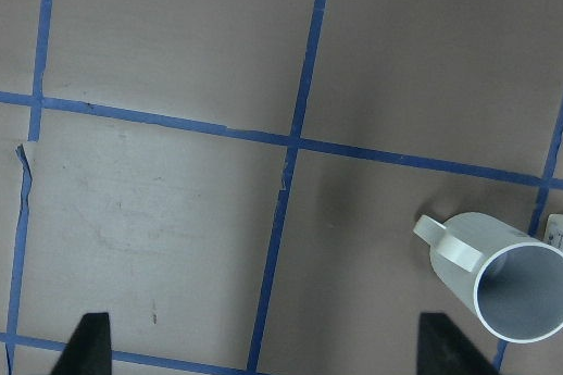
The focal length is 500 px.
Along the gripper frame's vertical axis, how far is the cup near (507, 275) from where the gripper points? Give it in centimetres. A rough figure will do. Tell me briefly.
Move 10cm down.
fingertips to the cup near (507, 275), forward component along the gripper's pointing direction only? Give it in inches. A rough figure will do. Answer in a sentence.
For the fingertips to be even with the cup near (507, 275), the arm must advance 12in.
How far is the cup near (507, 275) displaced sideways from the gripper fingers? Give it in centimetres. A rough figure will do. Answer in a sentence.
Measured left/right from the fingertips, the cup near (507, 275) sits 25cm right.
